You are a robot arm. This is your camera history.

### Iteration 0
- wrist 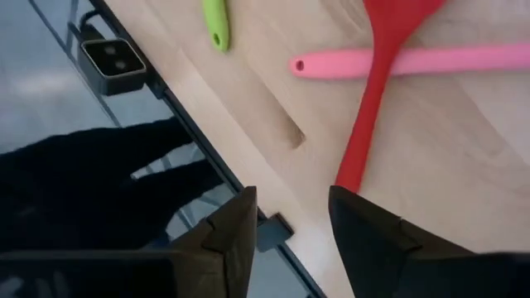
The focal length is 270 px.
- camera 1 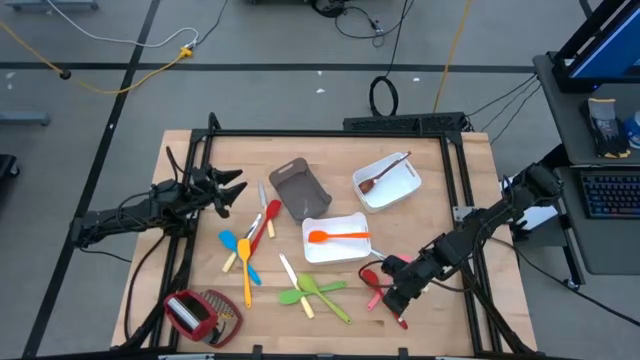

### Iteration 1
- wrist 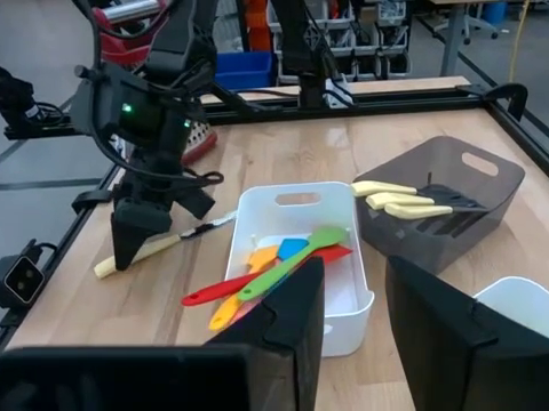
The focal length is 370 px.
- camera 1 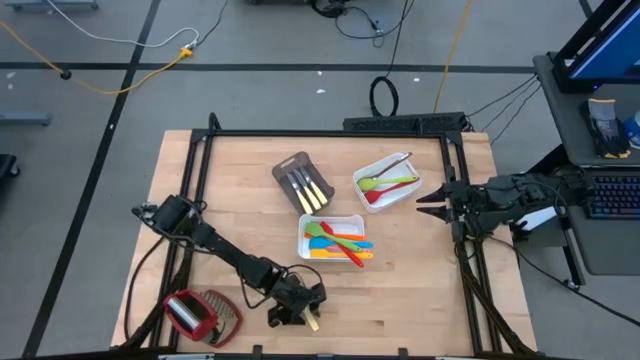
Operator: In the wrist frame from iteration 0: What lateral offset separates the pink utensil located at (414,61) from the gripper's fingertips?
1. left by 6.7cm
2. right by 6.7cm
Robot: 2
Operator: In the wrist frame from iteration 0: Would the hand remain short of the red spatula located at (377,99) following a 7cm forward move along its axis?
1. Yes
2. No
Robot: 2
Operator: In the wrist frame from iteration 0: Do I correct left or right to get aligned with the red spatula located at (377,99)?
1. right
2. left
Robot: 1
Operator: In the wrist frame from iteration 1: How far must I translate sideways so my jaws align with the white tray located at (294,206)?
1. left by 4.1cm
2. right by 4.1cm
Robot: 1
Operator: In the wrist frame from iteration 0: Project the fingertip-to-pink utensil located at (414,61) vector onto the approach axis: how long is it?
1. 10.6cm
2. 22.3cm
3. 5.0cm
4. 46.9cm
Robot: 3
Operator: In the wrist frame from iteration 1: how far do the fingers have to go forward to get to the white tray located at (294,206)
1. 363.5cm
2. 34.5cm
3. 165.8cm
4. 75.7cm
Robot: 2
